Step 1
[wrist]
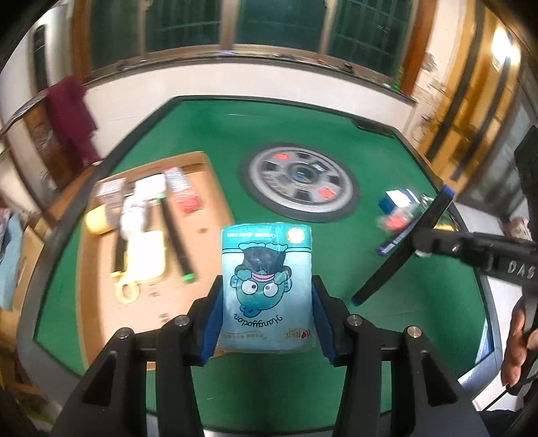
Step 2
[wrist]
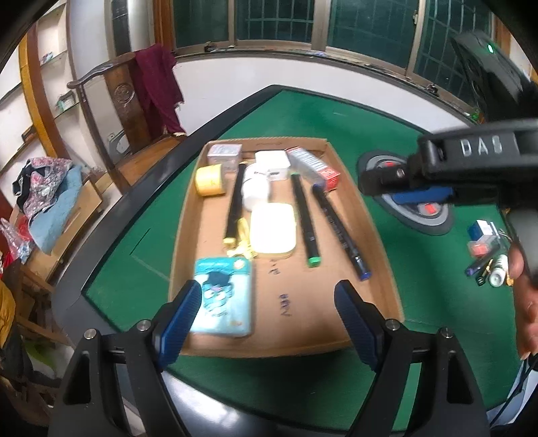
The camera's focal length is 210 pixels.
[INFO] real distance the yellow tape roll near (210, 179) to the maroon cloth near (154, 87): 85cm
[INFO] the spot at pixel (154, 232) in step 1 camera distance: 23cm
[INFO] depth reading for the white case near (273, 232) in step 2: 22cm
